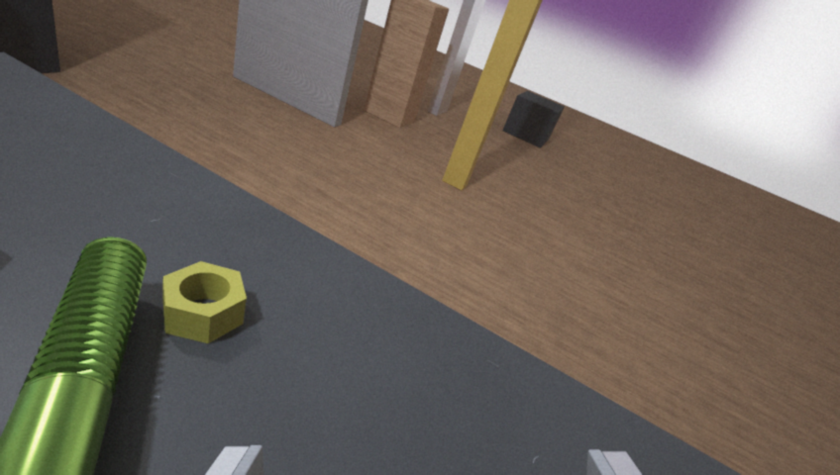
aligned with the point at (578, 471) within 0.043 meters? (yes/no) no
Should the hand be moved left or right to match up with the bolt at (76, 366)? Left!
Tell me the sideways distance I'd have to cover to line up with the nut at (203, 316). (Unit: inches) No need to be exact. Estimate: 3 inches left.
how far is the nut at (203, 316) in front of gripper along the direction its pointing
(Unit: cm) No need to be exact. 6 centimeters along the approach axis.
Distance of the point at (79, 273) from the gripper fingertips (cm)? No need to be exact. My estimate: 12 centimeters.
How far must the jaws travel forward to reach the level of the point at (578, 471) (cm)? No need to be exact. 7 centimeters more.
